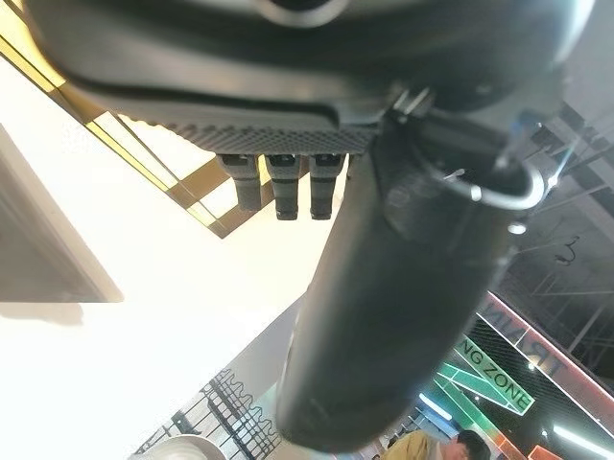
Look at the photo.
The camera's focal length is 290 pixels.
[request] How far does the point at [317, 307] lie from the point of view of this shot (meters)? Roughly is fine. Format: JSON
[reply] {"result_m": 0.07}
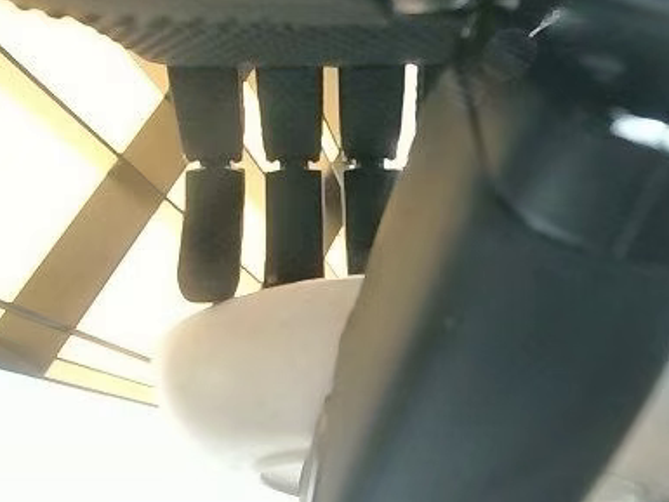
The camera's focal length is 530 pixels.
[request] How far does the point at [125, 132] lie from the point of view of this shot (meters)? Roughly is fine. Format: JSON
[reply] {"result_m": 0.83}
